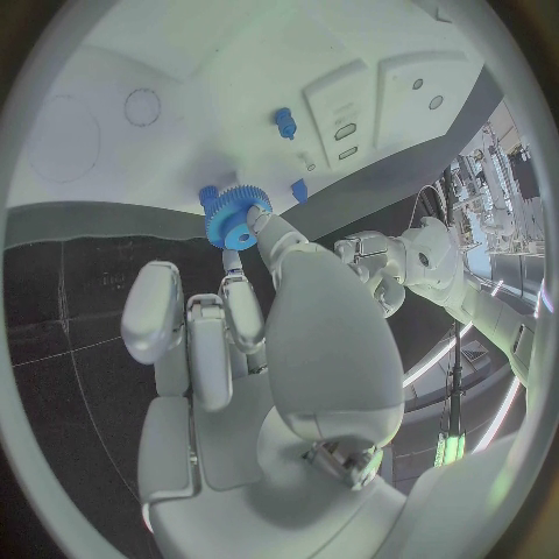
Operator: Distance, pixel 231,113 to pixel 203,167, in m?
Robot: 0.053 m
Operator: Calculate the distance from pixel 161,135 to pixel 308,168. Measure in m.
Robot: 0.145 m
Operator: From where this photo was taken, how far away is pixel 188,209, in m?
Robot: 0.174 m
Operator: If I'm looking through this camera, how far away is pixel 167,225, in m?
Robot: 0.185 m
